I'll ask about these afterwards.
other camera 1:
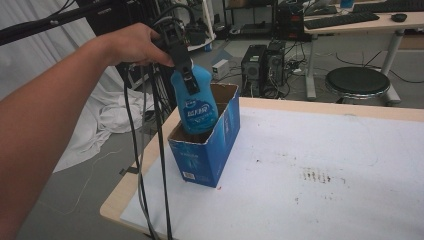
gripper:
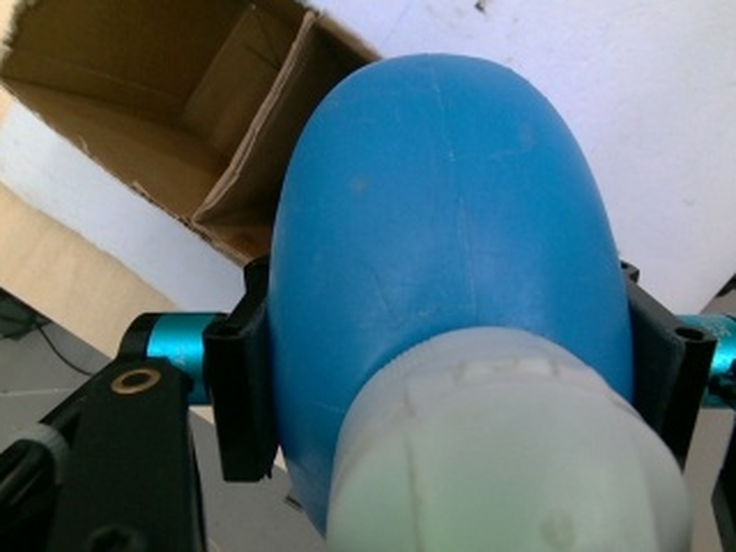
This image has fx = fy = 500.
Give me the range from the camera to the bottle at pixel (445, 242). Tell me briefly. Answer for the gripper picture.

Close to 8 centimetres.

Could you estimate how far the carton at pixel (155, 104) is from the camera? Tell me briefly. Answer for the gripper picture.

32 centimetres or so.

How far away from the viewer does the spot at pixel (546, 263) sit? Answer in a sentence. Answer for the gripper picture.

The depth is 8 centimetres.

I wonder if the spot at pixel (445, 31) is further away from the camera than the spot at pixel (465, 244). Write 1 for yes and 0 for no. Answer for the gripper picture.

1

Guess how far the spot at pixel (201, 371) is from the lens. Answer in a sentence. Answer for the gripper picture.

I'd say 9 centimetres.

